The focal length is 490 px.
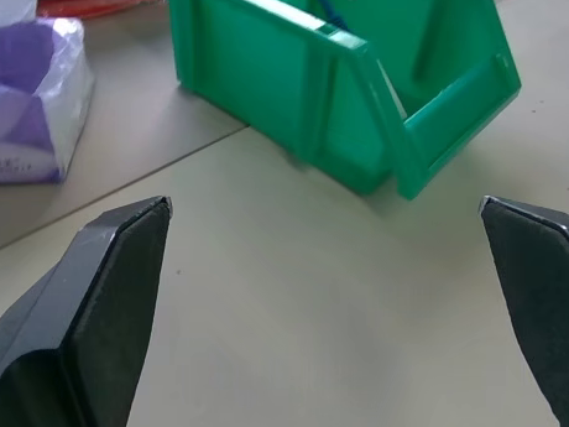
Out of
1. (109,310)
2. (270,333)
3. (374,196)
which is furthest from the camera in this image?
(374,196)

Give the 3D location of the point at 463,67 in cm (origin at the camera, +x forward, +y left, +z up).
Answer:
(25.3, -9.4, 7.7)

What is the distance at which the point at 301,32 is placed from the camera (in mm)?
190

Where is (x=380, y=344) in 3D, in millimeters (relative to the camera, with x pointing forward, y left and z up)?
(181, -35, -48)

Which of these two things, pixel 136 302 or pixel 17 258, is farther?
pixel 17 258

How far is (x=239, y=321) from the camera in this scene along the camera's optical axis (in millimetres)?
183

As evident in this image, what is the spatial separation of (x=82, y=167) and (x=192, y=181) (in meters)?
0.052

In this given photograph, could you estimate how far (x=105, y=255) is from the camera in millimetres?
72

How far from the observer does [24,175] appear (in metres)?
0.212

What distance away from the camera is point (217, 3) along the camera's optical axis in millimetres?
219

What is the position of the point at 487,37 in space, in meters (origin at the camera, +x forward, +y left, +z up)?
(0.238, -0.102, 0.088)

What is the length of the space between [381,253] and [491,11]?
0.431ft

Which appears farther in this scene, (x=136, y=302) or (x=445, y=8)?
(x=445, y=8)

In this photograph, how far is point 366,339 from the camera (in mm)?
182

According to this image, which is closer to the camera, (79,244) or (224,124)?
(79,244)

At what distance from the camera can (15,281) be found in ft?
0.608

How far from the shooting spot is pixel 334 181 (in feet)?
0.785

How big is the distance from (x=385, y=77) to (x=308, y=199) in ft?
0.230

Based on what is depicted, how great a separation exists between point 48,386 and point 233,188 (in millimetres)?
172

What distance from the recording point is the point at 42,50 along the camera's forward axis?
202 millimetres

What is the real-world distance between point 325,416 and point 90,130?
178mm

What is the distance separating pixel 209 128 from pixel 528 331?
202 millimetres

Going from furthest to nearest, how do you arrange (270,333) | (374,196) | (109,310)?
(374,196) → (270,333) → (109,310)
